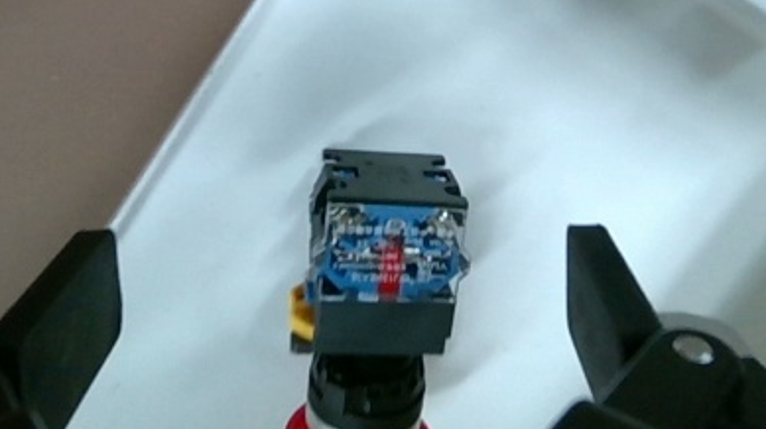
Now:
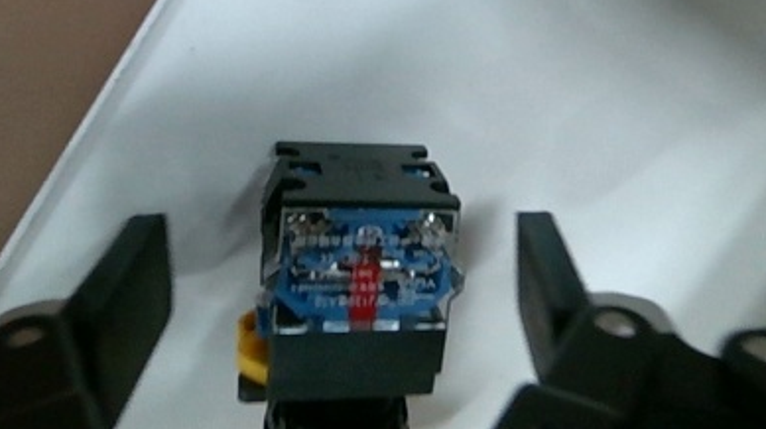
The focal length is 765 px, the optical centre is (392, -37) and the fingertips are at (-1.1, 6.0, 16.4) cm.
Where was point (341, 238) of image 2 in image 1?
[373, 228]
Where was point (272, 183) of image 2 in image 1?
[320, 183]
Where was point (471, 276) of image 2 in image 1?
[478, 262]
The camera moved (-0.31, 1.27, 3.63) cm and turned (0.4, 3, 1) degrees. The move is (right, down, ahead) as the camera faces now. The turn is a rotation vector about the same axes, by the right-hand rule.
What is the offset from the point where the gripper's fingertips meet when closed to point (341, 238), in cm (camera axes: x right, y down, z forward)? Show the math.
In image 1: (373, 228)
Lens distortion: small
With the camera's turn undone = (373, 228) rotated by (-0.4, -3, -1) degrees = (337, 235)
Disparity in x = 337 - 341 = -4 px, too small to triangulate
Depth ~ 13.8 cm
Right of the camera = (x - centre x) * depth / focal length = (341 - 392) * 13.8 / 765 = -0.9 cm
Down from the camera = (y - centre y) * depth / focal length = (238 - (-37)) * 13.8 / 765 = 5.0 cm
From the fingertips = (right, down, depth) - fingertips = (-0.9, 5.0, 13.8) - (-1.1, 6.0, 16.4) = (0.2, -1.0, -2.6) cm
Would closing now pinch that exact spot? maybe
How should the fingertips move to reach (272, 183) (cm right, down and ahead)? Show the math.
In image 1: (320, 183)
Lens distortion: small, but the parallax is too slight for a reliable depth
Depth ~ 14.5 cm
Right of the camera = (x - centre x) * depth / focal length = (272 - 392) * 14.5 / 765 = -2.3 cm
Down from the camera = (y - centre y) * depth / focal length = (183 - (-37)) * 14.5 / 765 = 4.2 cm
From the fingertips = (right, down, depth) - fingertips = (-2.3, 4.2, 14.5) - (-1.1, 6.0, 16.4) = (-1.2, -1.8, -1.9) cm
Would closing now pinch that exact spot? no
